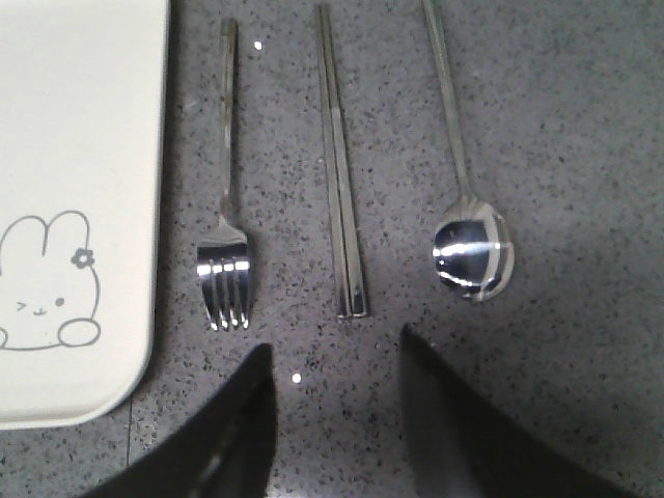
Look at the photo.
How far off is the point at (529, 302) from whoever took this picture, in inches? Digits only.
9.3
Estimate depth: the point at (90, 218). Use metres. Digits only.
0.266
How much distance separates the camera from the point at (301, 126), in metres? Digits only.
0.277
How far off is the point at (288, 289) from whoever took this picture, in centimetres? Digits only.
24.7
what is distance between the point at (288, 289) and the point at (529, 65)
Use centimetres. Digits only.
17.6
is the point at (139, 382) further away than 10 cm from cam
Yes.
